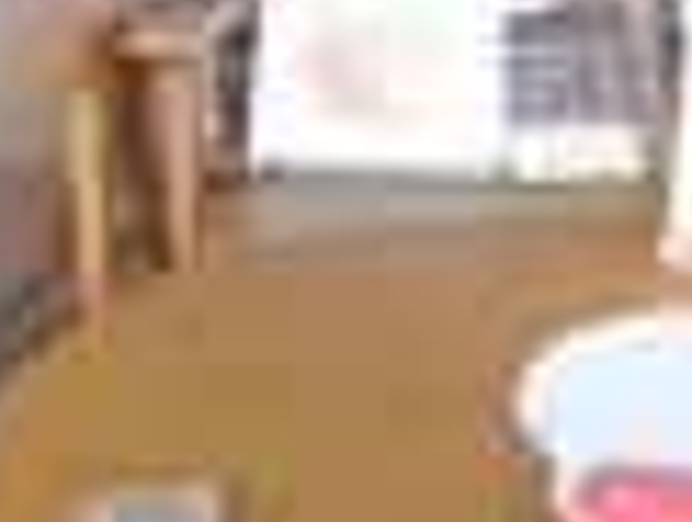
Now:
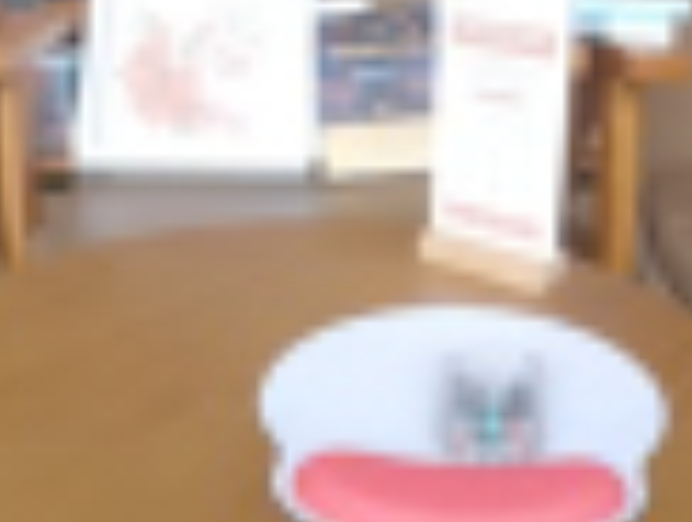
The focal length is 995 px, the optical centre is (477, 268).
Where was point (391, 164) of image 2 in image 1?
[586, 166]
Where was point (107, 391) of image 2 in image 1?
[340, 392]
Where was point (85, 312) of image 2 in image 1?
[299, 305]
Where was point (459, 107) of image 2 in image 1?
out of view
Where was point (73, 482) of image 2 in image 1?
[315, 493]
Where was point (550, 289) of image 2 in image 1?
out of view
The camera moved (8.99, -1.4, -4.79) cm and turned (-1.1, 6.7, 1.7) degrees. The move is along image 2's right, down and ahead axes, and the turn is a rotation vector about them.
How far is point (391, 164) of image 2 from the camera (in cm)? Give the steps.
Same point in image 1: (586, 166)
Lens distortion: small
With the camera's turn undone = (586, 166) rotated by (1.1, -6.7, -1.7) degrees = (466, 146)
Disparity in x = 466 - 391 = 75 px
Pixels from centre = 466 - 477 = -11 px
Depth = (focal length * move right - pixels from centre * move ahead) / disparity = (995 * 8.99 - (-11) * (-4.79)) / 75 = (8945.05 - 52.69) / 75 = 8892.36 / 75 = 118.6 cm
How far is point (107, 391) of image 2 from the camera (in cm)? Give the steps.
Same point in image 1: (340, 392)
Lens distortion: too large to triangulate
Estimated depth: about 57.4 cm
